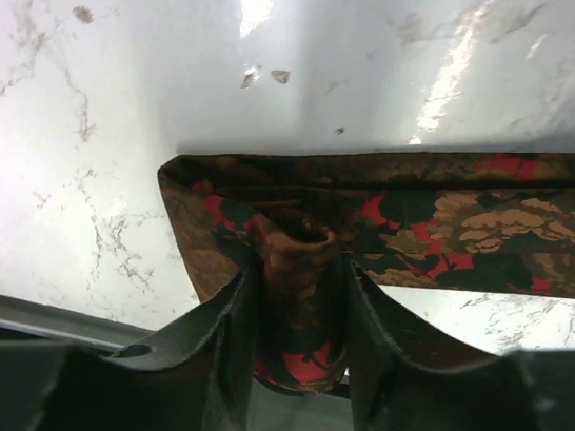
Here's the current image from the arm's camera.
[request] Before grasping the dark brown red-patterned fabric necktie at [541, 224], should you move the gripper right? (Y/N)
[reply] Y
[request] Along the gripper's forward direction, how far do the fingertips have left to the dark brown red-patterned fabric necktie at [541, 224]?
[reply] approximately 0.4 inches
